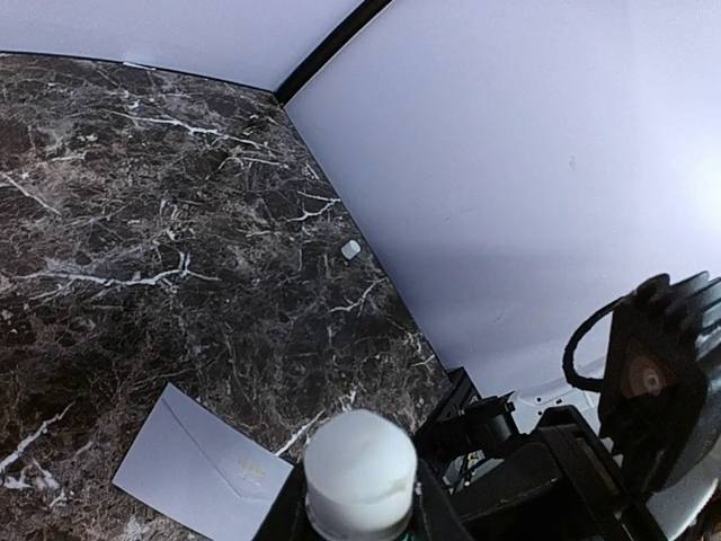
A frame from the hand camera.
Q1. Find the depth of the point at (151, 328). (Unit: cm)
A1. About 33.5 cm.

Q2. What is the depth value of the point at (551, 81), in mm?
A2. About 561 mm from the camera.

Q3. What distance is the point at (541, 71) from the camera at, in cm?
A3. The depth is 56.6 cm.

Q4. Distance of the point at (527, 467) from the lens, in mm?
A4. Roughly 113 mm.

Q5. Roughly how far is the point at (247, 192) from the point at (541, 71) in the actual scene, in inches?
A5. 21.4 in

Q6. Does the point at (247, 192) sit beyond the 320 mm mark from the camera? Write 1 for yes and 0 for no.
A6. 1

